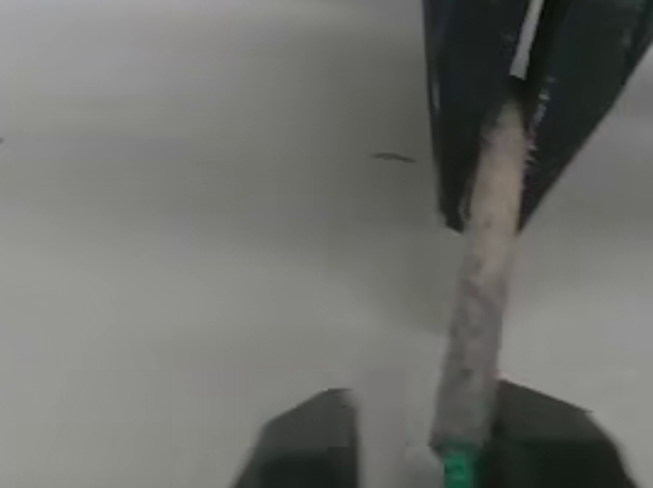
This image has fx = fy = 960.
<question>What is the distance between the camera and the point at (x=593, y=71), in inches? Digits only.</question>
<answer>4</answer>
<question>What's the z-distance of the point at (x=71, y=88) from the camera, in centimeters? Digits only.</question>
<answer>15</answer>
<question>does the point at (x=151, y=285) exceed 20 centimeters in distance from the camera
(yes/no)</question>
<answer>No</answer>
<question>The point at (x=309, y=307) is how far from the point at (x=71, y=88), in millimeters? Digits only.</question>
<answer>55</answer>
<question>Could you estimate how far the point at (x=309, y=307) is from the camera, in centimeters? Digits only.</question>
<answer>12</answer>
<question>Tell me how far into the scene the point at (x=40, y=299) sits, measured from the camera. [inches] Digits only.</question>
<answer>5</answer>
